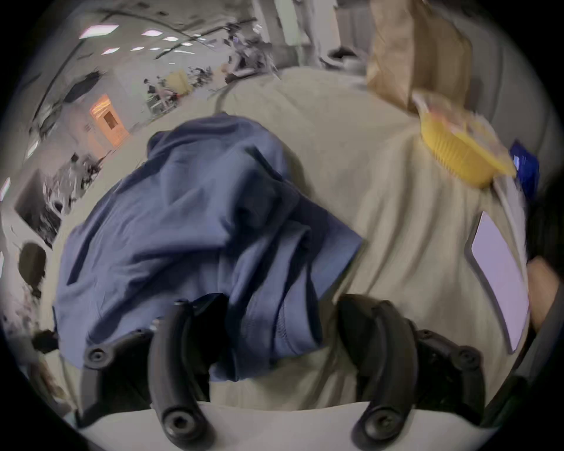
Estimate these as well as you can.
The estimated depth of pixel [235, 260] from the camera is 103 mm.
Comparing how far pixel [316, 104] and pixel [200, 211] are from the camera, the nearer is pixel [200, 211].
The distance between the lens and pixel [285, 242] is 99 mm.
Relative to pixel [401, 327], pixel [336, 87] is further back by 208 mm.
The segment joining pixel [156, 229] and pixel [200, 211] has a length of 48 mm.
